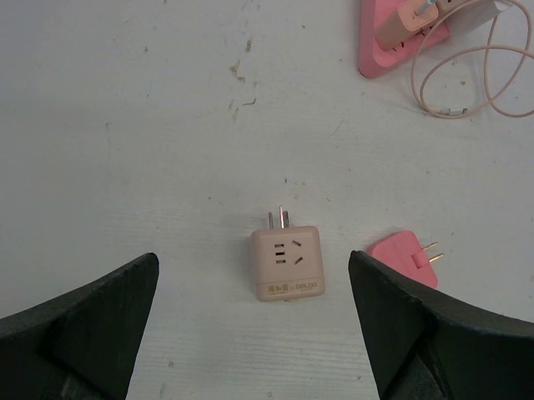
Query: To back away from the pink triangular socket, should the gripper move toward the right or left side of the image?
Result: left
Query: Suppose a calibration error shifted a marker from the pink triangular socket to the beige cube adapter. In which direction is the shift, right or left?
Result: left
